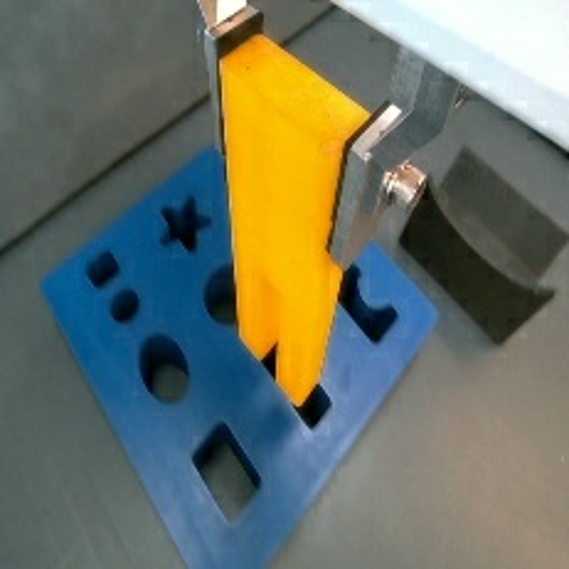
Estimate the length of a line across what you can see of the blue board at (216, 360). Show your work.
True span ≈ 23.7 cm
Opposite edges: (73, 258), (346, 452)
Span in the image = √((346 - 73)² + (452 - 258)²) = 335 px
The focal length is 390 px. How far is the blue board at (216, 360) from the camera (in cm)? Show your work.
Distance = focal length · true span / span in the image = 390 · 23.7 / 335 = 27.6 cm
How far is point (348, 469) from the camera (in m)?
0.304
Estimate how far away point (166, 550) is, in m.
0.275
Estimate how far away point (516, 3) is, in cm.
6.5
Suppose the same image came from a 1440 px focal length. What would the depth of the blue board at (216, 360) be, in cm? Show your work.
Distance = focal length · true span / span in the image = 1440 · 23.7 / 335 = 101.9 cm
